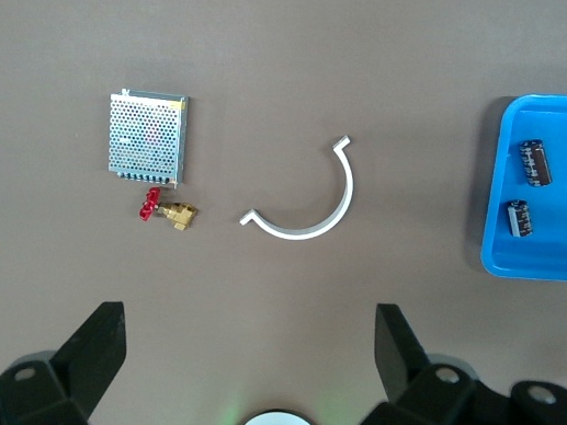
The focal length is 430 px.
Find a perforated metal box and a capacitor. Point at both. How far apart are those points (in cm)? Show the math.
Perforated metal box: at (147, 121), depth ≈ 58.7 cm
Capacitor: at (532, 151), depth ≈ 57.9 cm
Difference across the image ≈ 53.2 cm
Depth difference = 58.7 - 57.9 = 0.8 cm
Distance = √(difference across the image² + depth difference²) = √(53.2² + 0.8²) = 53.2 cm
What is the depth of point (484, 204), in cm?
62.5
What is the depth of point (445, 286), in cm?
65.4
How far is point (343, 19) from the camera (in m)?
0.581
